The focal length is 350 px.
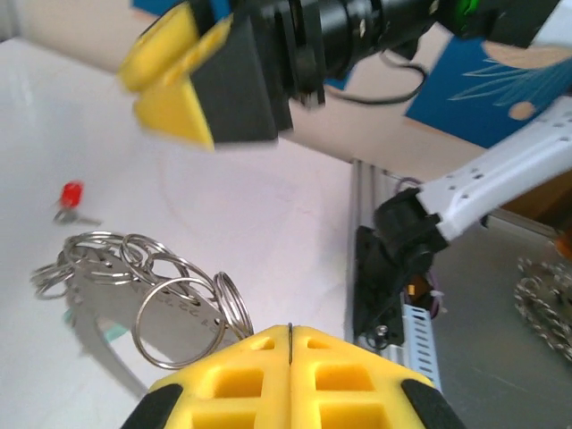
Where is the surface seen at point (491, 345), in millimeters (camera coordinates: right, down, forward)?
(297, 191, 506)

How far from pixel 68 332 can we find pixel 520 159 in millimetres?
501

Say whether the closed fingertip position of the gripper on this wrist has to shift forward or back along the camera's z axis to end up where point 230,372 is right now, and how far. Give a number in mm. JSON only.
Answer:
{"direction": "back", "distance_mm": 22}

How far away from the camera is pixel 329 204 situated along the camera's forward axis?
618 millimetres

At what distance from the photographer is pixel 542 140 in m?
0.367

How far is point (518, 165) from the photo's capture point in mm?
375

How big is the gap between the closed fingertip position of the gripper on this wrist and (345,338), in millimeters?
374

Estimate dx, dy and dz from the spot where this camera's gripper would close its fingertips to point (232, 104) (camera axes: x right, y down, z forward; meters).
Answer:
(-0.026, -0.085, 0.068)

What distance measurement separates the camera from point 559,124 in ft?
1.192

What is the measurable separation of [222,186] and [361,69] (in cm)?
33.1

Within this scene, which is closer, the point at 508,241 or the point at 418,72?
the point at 418,72

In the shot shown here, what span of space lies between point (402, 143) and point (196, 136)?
2.069ft

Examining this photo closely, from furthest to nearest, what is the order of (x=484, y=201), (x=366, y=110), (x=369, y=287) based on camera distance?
(x=366, y=110) > (x=369, y=287) > (x=484, y=201)

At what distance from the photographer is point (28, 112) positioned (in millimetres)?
543

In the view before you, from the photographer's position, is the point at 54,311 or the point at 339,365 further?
the point at 54,311

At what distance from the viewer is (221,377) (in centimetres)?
7.2

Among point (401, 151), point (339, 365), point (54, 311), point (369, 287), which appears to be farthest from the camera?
point (401, 151)

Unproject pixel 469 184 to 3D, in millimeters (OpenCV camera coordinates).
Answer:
(208, -33, 398)

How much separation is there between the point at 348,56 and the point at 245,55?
0.084 metres

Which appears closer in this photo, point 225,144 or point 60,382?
point 225,144

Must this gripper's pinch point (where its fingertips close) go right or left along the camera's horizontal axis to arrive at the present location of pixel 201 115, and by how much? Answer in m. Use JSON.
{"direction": "left", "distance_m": 0.040}

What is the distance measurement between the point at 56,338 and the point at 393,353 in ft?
1.243

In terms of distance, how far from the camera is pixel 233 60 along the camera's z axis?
0.498 feet

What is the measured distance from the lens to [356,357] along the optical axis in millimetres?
73

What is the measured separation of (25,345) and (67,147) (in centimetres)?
30.5

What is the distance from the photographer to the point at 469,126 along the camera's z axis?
0.673m

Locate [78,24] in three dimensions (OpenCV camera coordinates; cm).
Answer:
(-39.9, -36.3, 66.6)
